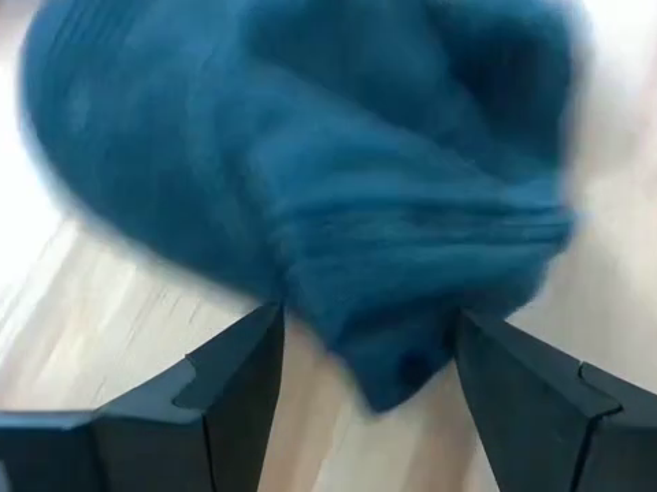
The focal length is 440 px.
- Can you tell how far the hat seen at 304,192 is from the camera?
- approximately 11.9 centimeters
